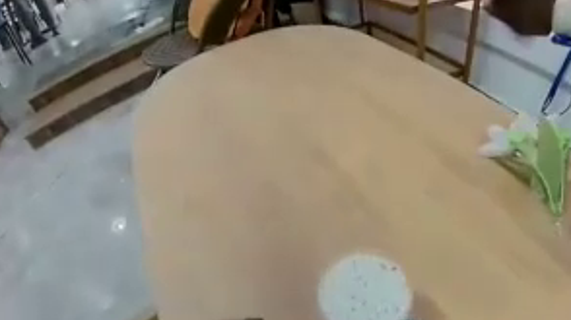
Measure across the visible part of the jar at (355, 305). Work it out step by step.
Actual size: about 5.7 cm
Edge pixels: (320, 314), (409, 292)
Size in pixels = sqrt((409 - 320)^2 + (314 - 292)^2) = 92 px
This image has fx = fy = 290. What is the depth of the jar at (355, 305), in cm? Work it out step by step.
Distance from the camera = focal length * actual size / size in pixels = 290 * 5.7 / 92 = 18.0 cm
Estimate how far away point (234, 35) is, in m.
0.804
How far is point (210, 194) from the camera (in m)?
0.333
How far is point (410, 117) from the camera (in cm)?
39.4
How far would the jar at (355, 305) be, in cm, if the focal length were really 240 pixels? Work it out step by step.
Distance from the camera = focal length * actual size / size in pixels = 240 * 5.7 / 92 = 14.9 cm
